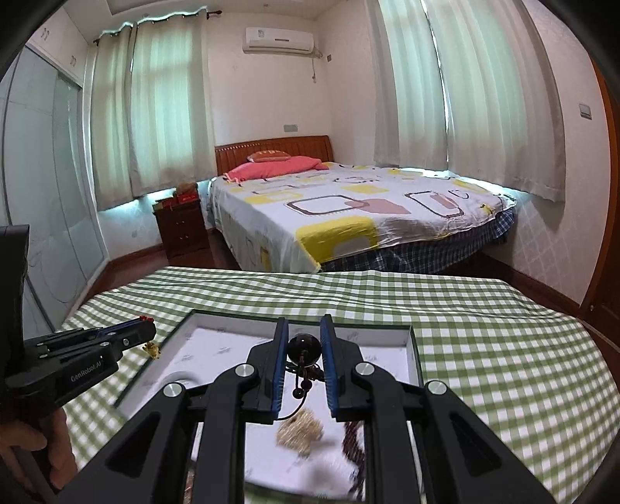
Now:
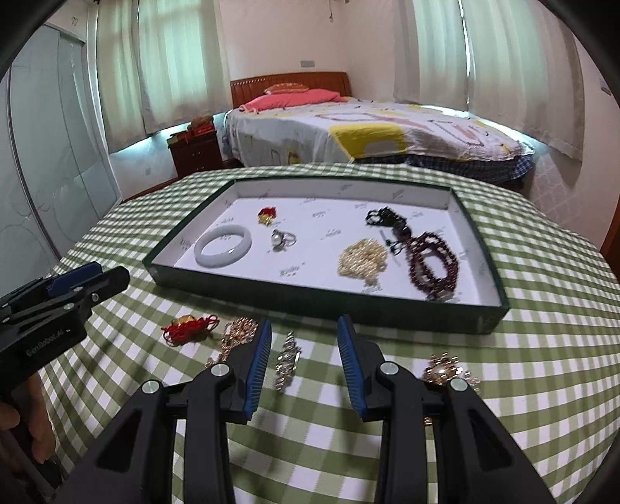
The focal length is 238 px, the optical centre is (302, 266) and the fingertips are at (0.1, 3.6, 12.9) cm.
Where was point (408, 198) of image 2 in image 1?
[364, 339]
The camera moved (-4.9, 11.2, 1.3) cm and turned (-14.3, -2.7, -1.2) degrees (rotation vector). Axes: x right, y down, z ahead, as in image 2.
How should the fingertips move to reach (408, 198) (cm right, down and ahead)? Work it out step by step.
Same point in image 1: (364, 339)
Lens distortion: too large to triangulate
Estimated depth ≈ 28.3 cm
Right of the camera ≈ 14.0 cm
Down from the camera ≈ -9.0 cm
Offset = (right, down, depth) - fingertips = (14.0, -9.0, 28.3) - (0.1, 3.6, 12.9) = (13.9, -12.6, 15.4) cm
If I closed now, would that point be between the fingertips? no
